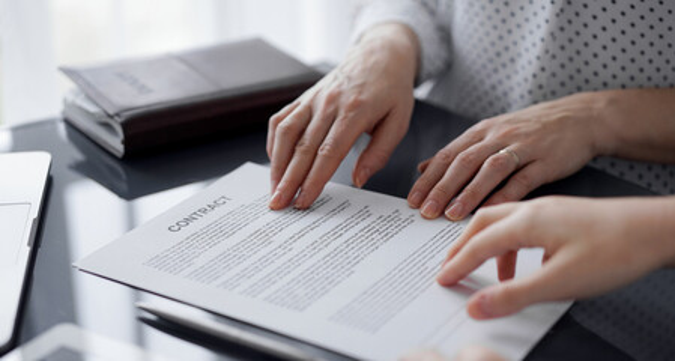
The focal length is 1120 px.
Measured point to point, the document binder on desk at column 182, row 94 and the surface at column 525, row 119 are ten inches apart.
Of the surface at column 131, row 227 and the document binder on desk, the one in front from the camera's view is the surface at column 131, row 227.
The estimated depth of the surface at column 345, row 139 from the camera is thirty-two inches.
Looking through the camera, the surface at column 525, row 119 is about thirty-two inches away.
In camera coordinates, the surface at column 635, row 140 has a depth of thirty-three inches.
